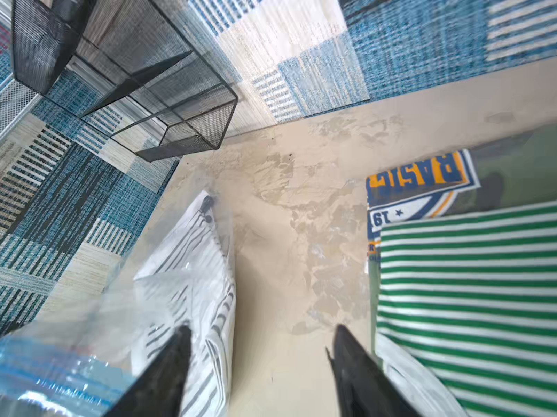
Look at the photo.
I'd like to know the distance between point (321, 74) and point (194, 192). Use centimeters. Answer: Somewhere around 38.5 centimeters.
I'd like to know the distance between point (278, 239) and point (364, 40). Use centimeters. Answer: Somewhere around 29.1 centimeters.
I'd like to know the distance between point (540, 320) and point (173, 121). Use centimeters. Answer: Somewhere around 72.7 centimeters.
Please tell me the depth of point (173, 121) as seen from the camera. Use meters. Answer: The camera is 0.638 meters from point (173, 121).
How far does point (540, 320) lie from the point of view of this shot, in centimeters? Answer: That's 16.5 centimeters.
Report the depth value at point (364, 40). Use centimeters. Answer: Point (364, 40) sits about 33.4 centimeters away.
